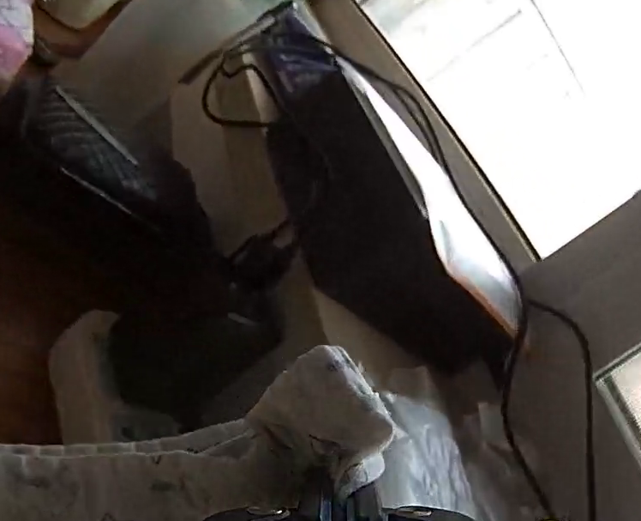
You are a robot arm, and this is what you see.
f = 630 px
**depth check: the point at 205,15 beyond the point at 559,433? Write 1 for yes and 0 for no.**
1

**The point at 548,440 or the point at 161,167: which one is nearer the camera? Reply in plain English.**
That's the point at 548,440.

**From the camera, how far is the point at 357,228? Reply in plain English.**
Depth: 28.5 cm.

